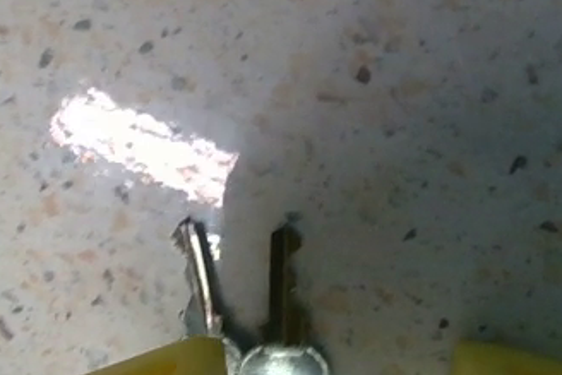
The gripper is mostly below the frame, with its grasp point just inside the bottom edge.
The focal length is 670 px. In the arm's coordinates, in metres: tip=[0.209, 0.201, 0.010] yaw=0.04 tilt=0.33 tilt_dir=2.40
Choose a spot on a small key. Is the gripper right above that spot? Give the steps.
Small key: pixel (286, 363)
Where the gripper would land: (344, 359)
Gap right in the picture ≈ -0.008 m
Gap up in the picture ≈ -0.002 m
Picture right, in the arm's axes = (cos(yaw), sin(yaw)) = (cos(0.04), sin(0.04)) = (0.999, 0.040)
Picture up, in the arm's axes = (-sin(yaw), cos(yaw)) = (-0.040, 0.999)
Move = gap right × picture right + gap up × picture up = -0.008 × (0.999, 0.040) + (-0.002) × (-0.040, 0.999) = (-0.008, -0.002) m
Goal = tip + move = (0.209, 0.201) + (-0.008, -0.002) = (0.201, 0.199) m
Distance to move = √((-0.008)² + (-0.002)²) = 0.008 m
Lined up (within 0.02 m)? 0.008 < 0.02, so yes
